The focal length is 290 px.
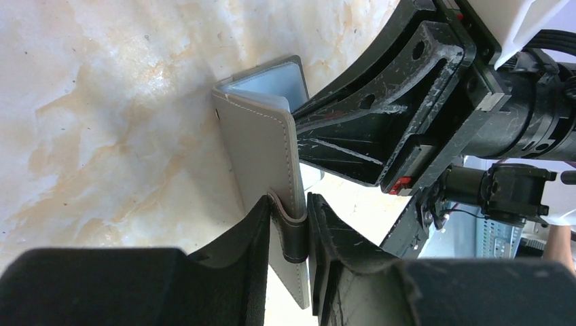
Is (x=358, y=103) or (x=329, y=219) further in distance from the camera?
(x=358, y=103)

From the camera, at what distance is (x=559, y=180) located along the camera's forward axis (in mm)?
375

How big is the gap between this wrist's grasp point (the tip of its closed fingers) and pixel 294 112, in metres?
0.06

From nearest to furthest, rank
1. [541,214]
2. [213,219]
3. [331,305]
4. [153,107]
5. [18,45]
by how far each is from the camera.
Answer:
1. [331,305]
2. [18,45]
3. [153,107]
4. [213,219]
5. [541,214]

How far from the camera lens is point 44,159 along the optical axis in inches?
4.87

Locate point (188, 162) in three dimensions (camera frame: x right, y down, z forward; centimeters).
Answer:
(-6.1, 0.0, 17.2)

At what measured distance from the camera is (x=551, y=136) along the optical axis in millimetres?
155

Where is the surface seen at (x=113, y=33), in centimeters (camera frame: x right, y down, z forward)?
(-8.3, -6.0, 13.4)

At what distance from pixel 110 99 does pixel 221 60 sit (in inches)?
2.57

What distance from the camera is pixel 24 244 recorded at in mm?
124

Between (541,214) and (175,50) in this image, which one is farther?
(541,214)

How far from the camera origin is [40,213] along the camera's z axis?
0.412 ft

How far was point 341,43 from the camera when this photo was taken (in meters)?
0.26

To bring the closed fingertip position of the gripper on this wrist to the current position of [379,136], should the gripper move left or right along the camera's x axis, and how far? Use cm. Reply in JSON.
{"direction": "right", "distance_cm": 5.1}

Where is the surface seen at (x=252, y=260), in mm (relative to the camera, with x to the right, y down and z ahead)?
(-11, 26, 77)

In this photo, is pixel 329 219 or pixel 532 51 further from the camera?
pixel 532 51

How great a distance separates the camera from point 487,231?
0.77 metres

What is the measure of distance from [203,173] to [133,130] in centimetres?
4.7

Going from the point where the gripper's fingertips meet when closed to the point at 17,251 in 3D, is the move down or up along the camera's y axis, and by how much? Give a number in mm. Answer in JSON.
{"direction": "down", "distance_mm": 18}

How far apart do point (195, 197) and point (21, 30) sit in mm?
108

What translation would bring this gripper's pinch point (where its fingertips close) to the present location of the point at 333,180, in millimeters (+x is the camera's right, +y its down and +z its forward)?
(39, -2, 134)

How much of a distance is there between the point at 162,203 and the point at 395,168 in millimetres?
133

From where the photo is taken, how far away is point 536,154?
163 mm

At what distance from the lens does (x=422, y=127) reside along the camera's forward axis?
0.15 metres

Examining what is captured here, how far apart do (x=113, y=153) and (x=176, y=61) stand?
0.188 ft

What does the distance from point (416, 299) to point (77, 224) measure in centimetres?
15.4

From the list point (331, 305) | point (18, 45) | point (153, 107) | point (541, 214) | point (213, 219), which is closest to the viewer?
point (331, 305)
